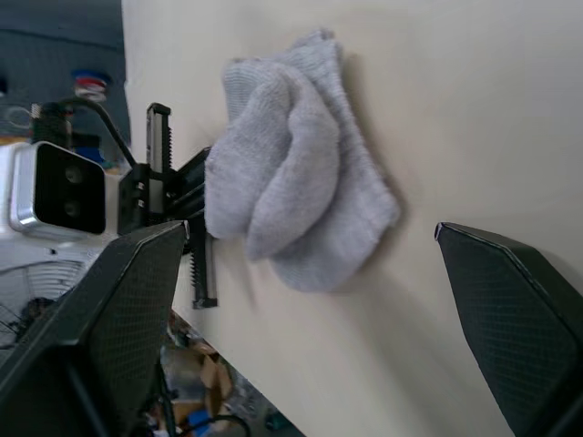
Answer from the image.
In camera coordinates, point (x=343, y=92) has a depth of 5 inches.
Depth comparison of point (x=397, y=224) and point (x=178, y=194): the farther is point (x=178, y=194).
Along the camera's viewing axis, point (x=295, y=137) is 4 inches out.
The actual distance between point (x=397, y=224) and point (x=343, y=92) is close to 2 inches.
